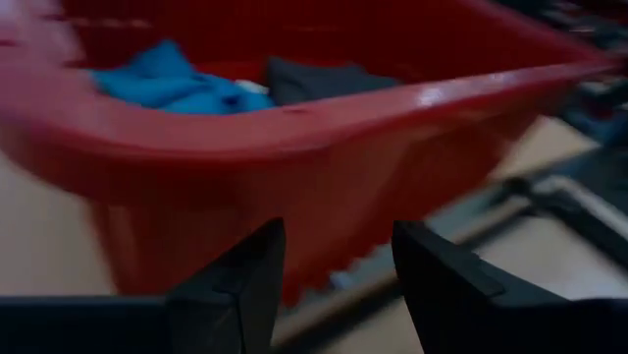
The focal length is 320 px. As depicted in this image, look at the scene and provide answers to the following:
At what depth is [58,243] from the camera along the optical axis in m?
0.276

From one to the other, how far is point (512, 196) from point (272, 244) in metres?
0.569

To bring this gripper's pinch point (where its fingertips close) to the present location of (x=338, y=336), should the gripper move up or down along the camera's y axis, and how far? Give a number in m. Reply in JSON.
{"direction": "down", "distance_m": 0.122}

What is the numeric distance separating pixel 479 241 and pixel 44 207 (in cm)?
50.4

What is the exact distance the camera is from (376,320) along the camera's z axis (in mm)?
311

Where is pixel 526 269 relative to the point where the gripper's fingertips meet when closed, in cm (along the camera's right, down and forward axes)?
(27.4, 10.2, 31.6)

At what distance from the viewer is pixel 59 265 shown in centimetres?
26.3

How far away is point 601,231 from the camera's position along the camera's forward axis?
1.726 feet

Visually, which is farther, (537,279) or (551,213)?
(551,213)

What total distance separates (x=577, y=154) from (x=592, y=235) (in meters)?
0.249

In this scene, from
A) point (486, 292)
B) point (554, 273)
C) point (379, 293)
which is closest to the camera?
point (486, 292)

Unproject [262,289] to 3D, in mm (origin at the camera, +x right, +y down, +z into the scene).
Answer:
(-12, 25, 73)

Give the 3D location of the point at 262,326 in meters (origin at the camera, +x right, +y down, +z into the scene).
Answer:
(-0.013, 0.035, 0.075)

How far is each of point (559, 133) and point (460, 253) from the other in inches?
33.73

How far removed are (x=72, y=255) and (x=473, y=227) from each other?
46.9 centimetres

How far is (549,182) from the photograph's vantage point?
0.603 metres

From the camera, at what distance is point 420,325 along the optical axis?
8.7 cm

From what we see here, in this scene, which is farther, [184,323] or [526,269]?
[526,269]

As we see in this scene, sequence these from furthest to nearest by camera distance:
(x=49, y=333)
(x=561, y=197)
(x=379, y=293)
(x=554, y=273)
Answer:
(x=561, y=197) > (x=554, y=273) > (x=379, y=293) > (x=49, y=333)

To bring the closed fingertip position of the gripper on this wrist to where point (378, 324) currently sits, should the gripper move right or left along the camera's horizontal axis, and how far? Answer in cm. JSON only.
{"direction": "right", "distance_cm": 5.0}

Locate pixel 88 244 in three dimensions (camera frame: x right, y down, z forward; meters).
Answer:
(-0.204, 0.058, 0.282)

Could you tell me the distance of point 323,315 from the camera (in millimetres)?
292

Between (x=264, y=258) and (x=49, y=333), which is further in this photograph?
(x=264, y=258)

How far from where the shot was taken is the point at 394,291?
33.5 cm

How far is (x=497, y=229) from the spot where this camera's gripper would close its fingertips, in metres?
0.444

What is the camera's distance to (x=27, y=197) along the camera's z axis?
298 mm

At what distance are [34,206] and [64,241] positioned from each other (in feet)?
0.174
